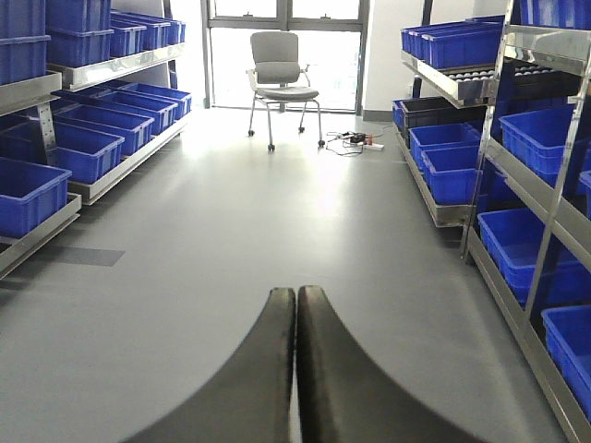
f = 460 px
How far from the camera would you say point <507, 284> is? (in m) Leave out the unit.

1.565

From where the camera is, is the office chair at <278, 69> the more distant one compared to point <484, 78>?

yep

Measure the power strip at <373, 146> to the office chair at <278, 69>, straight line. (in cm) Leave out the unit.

106.1

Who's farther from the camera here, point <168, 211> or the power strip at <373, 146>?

power strip at <373, 146>

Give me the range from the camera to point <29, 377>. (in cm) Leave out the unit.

139.6

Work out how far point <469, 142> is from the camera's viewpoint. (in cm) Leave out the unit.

247.2

